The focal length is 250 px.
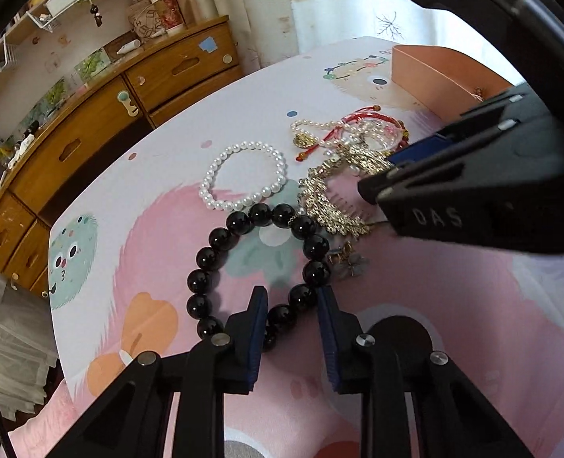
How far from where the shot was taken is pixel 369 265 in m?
0.135

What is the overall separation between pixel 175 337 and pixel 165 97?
2.293 ft

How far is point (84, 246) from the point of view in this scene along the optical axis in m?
0.194

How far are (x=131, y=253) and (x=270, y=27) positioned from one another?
0.596 meters

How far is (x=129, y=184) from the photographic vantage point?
8.81 inches

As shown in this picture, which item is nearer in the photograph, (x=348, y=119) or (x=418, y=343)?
(x=418, y=343)

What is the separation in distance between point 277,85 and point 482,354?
335 mm

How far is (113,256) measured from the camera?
0.176 metres

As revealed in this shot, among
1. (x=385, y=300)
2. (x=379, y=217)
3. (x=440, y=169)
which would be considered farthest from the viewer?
(x=379, y=217)

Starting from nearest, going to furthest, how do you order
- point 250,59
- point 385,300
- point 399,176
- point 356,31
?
point 399,176, point 385,300, point 356,31, point 250,59

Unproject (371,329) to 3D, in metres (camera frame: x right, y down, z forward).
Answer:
(0.047, 0.053, 0.116)

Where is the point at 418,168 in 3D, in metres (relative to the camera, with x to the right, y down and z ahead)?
(0.051, -0.023, 0.079)

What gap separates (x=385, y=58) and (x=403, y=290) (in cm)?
35.4

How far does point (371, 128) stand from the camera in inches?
7.69

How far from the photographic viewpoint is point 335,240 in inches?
5.80

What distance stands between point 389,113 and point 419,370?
227 millimetres

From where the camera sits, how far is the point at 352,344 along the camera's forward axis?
73mm

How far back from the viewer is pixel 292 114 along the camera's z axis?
22.8 cm

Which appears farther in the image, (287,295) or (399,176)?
(287,295)

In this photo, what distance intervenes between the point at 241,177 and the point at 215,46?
0.646 meters

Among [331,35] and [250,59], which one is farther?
[250,59]

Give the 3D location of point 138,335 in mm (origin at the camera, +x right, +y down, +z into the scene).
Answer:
(-99, 72, 136)

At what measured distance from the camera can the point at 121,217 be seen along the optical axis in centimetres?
20.0
